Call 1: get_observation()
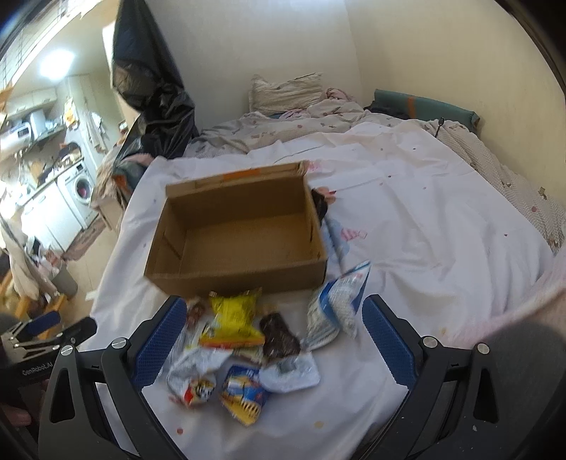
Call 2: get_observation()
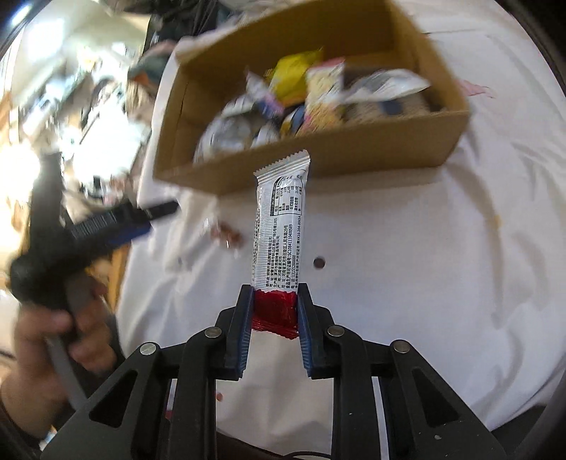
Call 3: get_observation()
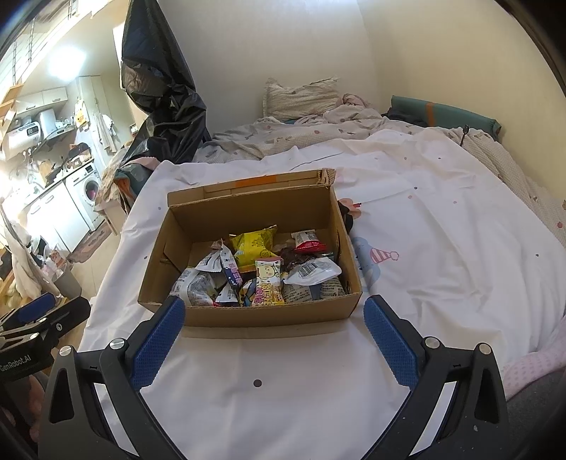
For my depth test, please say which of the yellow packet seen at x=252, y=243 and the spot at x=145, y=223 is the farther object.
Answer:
The spot at x=145, y=223.
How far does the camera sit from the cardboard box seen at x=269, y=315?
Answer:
About 0.242 meters.
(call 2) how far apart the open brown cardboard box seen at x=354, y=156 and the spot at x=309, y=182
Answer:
About 0.063 meters.
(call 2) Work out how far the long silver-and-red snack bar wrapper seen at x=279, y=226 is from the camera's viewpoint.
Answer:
About 0.122 meters.
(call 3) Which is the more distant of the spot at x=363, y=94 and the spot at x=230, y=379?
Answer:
The spot at x=363, y=94.
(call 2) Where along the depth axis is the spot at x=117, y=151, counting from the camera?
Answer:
About 1.966 meters.
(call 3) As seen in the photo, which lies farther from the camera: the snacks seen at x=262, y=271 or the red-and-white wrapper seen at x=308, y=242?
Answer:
The red-and-white wrapper.
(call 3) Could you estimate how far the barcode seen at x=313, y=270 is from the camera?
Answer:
About 0.269 meters.
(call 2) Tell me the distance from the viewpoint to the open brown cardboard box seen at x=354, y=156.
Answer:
About 0.150 meters.
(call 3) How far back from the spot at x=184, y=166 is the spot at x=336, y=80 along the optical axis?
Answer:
About 0.624 meters.
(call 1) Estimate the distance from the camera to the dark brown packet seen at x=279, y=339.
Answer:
About 0.270 meters.
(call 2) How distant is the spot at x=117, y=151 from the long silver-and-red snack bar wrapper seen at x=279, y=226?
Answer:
About 2.802 meters.
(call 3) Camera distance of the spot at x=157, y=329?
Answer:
About 0.079 meters.
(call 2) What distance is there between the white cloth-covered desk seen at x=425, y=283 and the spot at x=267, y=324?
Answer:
About 0.117 meters.
